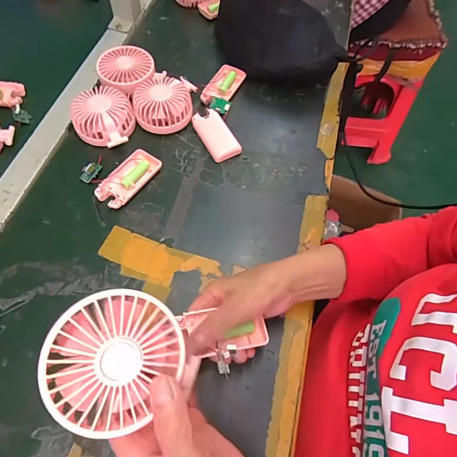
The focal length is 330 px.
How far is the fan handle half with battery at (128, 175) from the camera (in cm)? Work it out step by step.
Opposite edges: (101, 202), (149, 153)
True size ≈ 9.4 cm
Size in pixels = √((149 − 101)² + (202 − 153)²) = 69 px
Depth = focal length × true size ÷ size in pixels = 330 × 9.4 ÷ 69 = 45.0 cm
